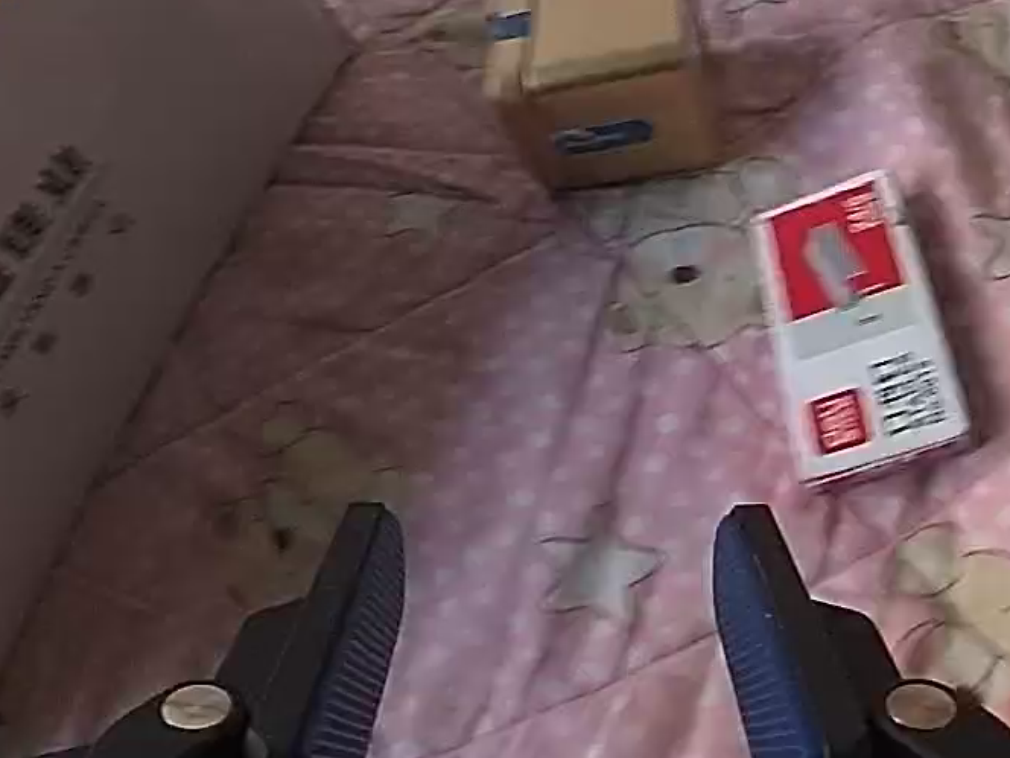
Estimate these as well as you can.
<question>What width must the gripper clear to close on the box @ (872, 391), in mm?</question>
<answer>I'd put it at 38 millimetres.</answer>
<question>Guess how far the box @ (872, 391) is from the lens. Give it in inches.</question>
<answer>Somewhere near 7.6 inches.</answer>
